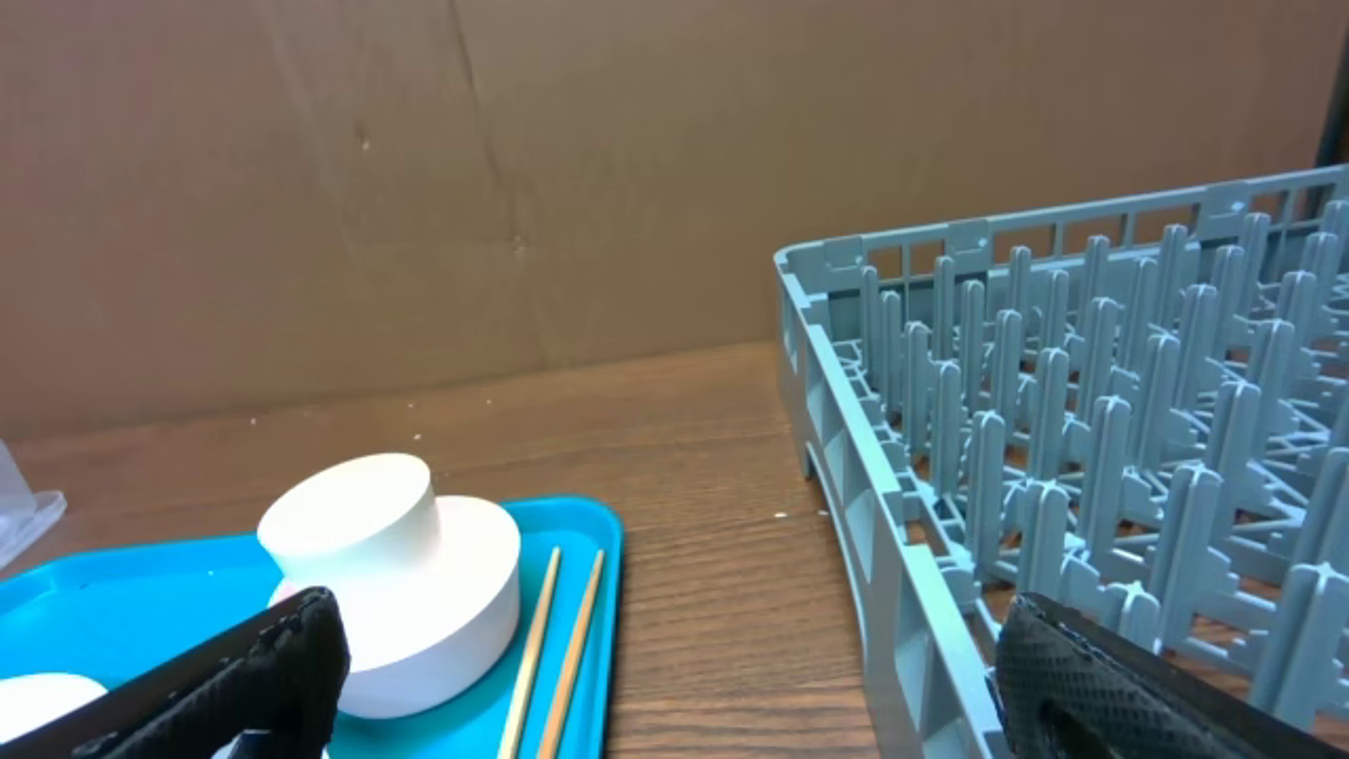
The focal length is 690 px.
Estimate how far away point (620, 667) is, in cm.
31.9
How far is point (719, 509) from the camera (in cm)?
41.6
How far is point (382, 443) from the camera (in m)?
0.564
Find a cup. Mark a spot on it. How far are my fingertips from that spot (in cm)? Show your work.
Where the fingertips would meet: pixel (667, 628), depth: about 9.5 cm
Cup: pixel (348, 517), depth: about 30.2 cm
Ahead = object depth - fingertip depth = 30.2 - 9.5 = 20.7 cm
Right of the fingertips: about -14.1 cm
Down from the fingertips: about 2.8 cm
Straight-line distance = sqrt(ahead^2 + right^2 + down^2) = sqrt(20.7^2 + (-14.1)^2 + 2.8^2) = 25.2 cm
